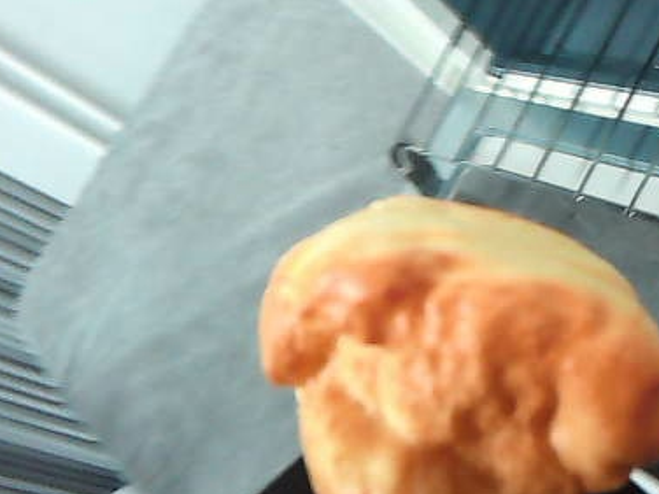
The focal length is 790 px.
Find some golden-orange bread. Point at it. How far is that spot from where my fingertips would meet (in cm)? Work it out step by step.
Where the fingertips would meet: at (453, 437), depth ≈ 12.3 cm
Golden-orange bread: at (481, 372), depth ≈ 7.9 cm
Forward = object depth - fingertip depth = 7.9 - 12.3 = -4.4 cm
Right of the fingertips ≈ 0.2 cm
Down from the fingertips ≈ -1.7 cm
Distance = √(forward² + right² + down²) = √((-4.4)² + 0.2² + (-1.7)²) = 4.7 cm
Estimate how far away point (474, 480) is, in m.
0.081
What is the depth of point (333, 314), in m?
0.083
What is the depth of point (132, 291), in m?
0.625
